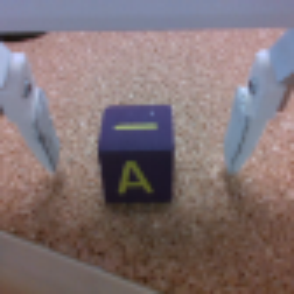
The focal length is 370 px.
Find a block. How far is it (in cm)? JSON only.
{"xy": [134, 152], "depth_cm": 15.6}
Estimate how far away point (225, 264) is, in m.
0.151
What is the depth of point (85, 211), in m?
0.175
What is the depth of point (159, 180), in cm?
16.6
